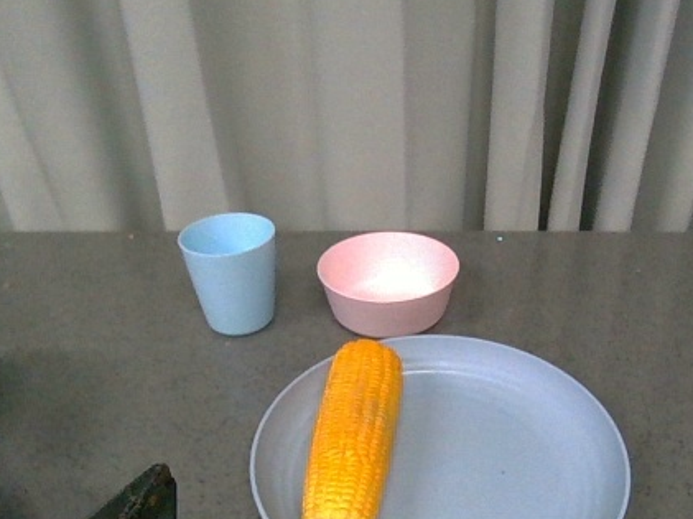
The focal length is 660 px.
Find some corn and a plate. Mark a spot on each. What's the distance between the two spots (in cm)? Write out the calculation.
Corn: pixel (353, 442), depth ≈ 37.6 cm
Plate: pixel (506, 475), depth ≈ 40.9 cm
Difference in the image plane ≈ 9.7 cm
Depth difference = 40.9 − 37.6 = 3.3 cm
Distance = √(difference in the image plane² + depth difference²) = √(9.7² + 3.3²) = 10.2 cm
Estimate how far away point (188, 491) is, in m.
0.41
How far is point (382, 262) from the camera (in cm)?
60.1
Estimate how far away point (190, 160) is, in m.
0.68
